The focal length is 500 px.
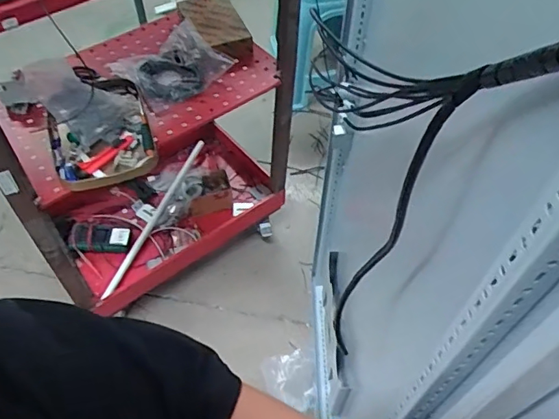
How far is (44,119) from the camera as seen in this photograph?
1069 millimetres

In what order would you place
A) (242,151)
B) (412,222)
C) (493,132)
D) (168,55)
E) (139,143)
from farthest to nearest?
(242,151)
(168,55)
(139,143)
(412,222)
(493,132)

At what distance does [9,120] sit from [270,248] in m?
0.816

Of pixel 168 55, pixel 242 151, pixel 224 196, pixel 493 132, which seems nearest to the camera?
pixel 493 132

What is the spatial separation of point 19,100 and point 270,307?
2.733 ft

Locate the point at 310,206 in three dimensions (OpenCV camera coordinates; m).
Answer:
(0.103, -0.010, 1.681)

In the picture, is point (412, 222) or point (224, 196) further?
point (224, 196)

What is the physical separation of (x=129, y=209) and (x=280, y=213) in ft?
1.586

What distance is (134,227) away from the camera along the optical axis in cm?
143.8

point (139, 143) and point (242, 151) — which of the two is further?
point (242, 151)

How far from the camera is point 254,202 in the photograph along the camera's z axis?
1.538m

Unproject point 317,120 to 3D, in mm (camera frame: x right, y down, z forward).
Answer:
(141, -330, 1859)

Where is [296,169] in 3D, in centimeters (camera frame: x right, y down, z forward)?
(5.9, -13.7, 172.8)

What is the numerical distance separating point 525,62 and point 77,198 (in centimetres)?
140.6

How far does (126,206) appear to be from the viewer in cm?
149.6

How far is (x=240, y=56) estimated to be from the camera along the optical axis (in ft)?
3.895

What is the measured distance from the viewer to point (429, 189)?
16.35 inches

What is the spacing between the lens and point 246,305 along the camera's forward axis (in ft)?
4.751

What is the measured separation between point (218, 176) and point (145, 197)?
0.228m

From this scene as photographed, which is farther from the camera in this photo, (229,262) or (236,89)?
(229,262)

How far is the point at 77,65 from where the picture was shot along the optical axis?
1.142 m

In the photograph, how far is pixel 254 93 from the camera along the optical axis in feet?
3.717

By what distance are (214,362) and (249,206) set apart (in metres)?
1.201
